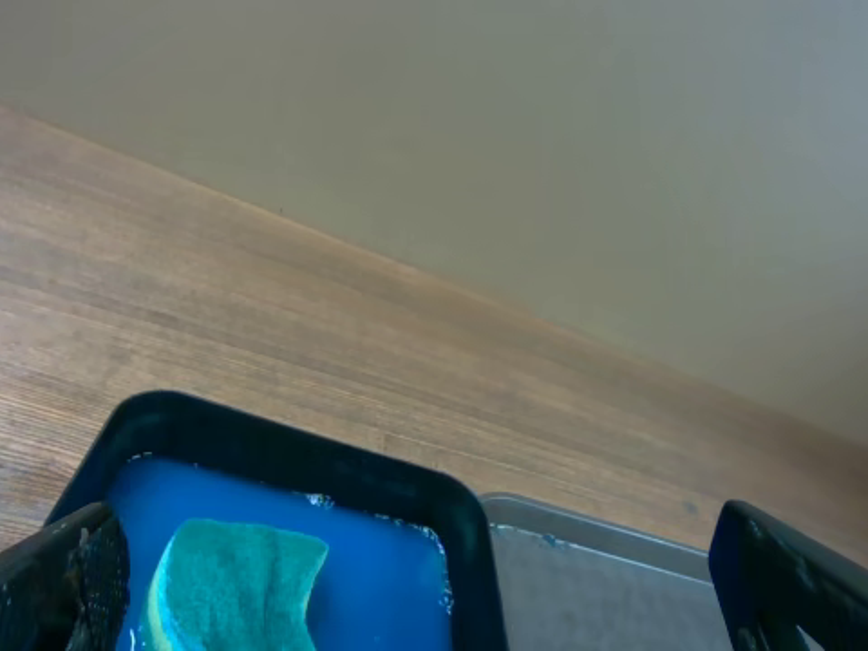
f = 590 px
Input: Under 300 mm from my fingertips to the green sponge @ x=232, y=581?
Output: yes
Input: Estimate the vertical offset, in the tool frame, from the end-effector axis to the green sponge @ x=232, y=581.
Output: down by 115 mm
